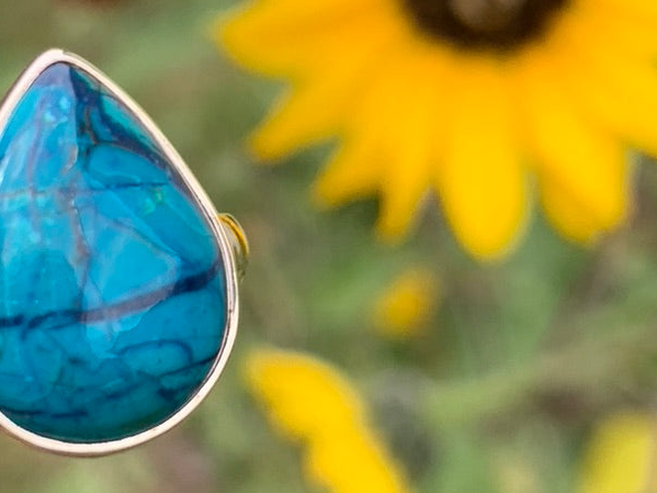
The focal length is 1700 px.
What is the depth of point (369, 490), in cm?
12.8
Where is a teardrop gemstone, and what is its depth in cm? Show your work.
Position in the image: (87, 268)
Edges: (64, 63), (108, 440)
Size in the image = √((108 - 64)² + (440 - 63)²) = 380 px
Physical size ≈ 2.1 cm
Depth = focal length · physical size / size in the image = 1700 · 2.1 / 380 = 9.4 cm
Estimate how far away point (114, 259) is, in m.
0.092
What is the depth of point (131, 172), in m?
0.094
